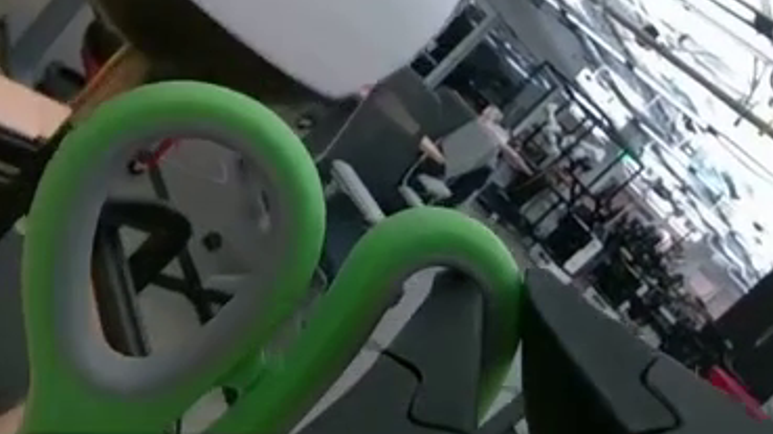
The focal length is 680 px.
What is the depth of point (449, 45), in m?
5.382
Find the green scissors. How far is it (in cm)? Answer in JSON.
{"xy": [107, 395], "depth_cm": 9.4}
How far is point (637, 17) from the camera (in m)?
4.915
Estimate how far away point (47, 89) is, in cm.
213.3
